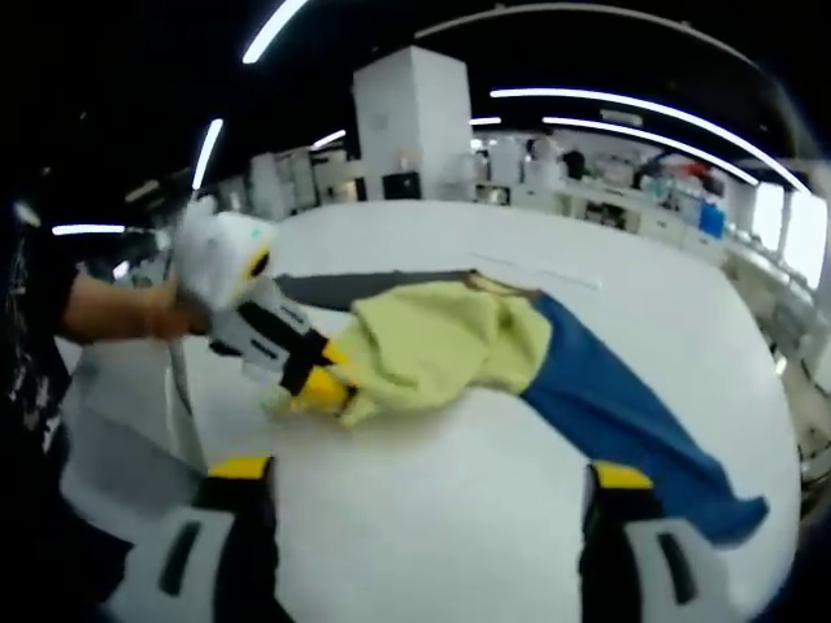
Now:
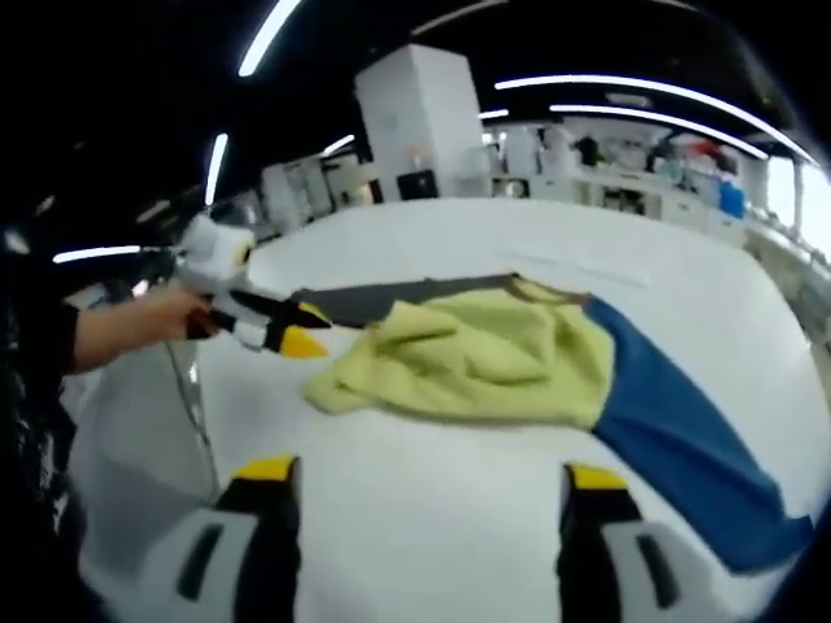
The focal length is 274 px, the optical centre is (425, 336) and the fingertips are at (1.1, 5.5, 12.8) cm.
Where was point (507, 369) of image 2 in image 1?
[453, 344]
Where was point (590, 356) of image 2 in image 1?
[526, 337]
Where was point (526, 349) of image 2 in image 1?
[473, 331]
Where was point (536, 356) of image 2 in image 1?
[481, 336]
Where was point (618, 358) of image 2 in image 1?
[554, 341]
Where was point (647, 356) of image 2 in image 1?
[583, 342]
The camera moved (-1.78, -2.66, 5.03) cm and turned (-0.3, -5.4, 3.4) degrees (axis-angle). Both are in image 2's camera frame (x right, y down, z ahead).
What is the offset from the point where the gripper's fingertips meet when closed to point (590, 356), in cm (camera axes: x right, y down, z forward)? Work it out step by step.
Same point in image 1: (526, 337)
Lens distortion: too large to triangulate
Depth: about 23.0 cm
Right of the camera: about 15.9 cm
Down from the camera: about 2.0 cm
From the fingertips = (right, down, depth) - fingertips = (15.9, 2.0, 23.0) - (1.1, 5.5, 12.8) = (14.8, -3.5, 10.2) cm
Between the fingers? no
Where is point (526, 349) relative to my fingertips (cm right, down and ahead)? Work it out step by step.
Same point in image 1: (473, 331)
Lens distortion: too large to triangulate
Depth: about 26.5 cm
Right of the camera: about 10.3 cm
Down from the camera: about 1.4 cm
From the fingertips = (right, down, depth) - fingertips = (10.3, 1.4, 26.5) - (1.1, 5.5, 12.8) = (9.2, -4.1, 13.7) cm
Between the fingers? no
